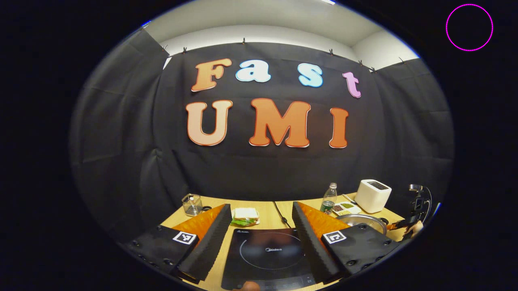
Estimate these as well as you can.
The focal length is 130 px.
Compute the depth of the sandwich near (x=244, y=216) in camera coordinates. About 48.5 cm.
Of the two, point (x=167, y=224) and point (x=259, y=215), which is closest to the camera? Point (x=167, y=224).
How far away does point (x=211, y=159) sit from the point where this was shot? About 79.7 cm.
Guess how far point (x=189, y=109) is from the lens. About 78.4 cm.
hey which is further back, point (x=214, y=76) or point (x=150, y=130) Point (x=214, y=76).
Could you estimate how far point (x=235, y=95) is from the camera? About 77.4 cm.
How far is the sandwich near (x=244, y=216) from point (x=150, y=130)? About 86.4 cm.
